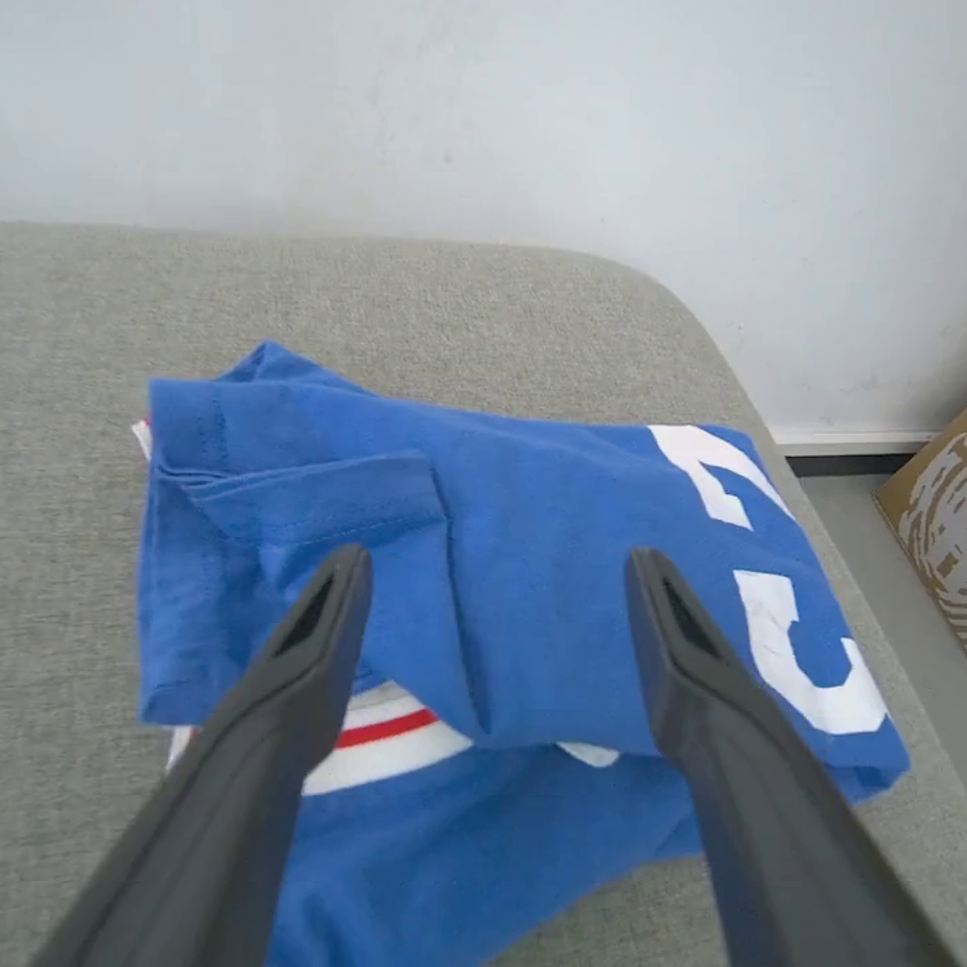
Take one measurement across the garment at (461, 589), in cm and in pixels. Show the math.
Actual span ≈ 14.8 cm
Edges: (379, 396), (590, 892)
Span in the image = √((590 - 379)² + (892 - 396)²) = 539 px
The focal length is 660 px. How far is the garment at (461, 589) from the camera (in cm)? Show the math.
Depth = focal length · actual span / span in the image = 660 · 14.8 / 539 = 18.1 cm
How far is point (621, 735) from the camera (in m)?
0.17
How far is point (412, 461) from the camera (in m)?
0.19
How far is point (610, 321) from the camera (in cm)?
34.5
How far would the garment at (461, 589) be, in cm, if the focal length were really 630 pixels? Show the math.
Depth = focal length · actual span / span in the image = 630 · 14.8 / 539 = 17.3 cm
